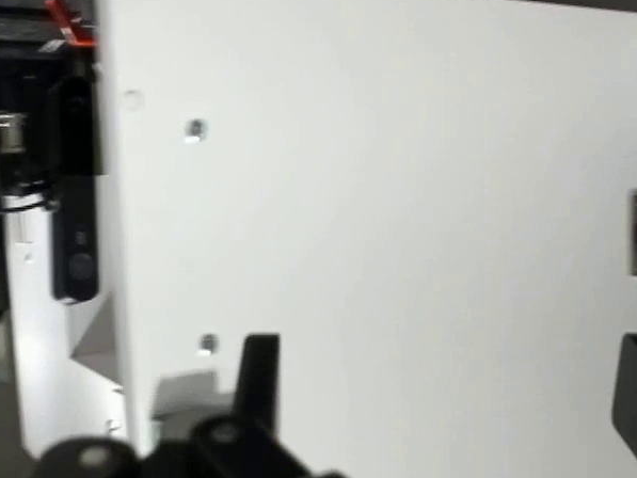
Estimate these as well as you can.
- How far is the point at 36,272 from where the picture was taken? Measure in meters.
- The point at 36,272 is at a depth of 2.093 meters.
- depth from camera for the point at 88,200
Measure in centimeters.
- The point at 88,200 lies at roughly 57.8 centimeters from the camera.
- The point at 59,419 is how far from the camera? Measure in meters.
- Along the camera's viewing axis, the point at 59,419 is 2.008 meters out.
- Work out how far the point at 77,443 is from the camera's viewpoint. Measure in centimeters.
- The point at 77,443 appears at a camera distance of 11.0 centimeters.
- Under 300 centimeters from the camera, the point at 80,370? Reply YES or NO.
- YES
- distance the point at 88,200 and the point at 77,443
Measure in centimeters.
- The actual distance between the point at 88,200 and the point at 77,443 is close to 49.0 centimeters.
